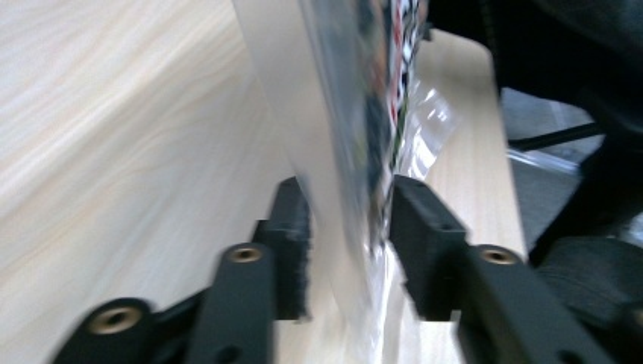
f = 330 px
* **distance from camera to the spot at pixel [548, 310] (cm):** 6
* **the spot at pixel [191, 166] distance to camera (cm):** 21
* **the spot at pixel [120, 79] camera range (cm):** 25
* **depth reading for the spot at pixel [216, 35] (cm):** 31
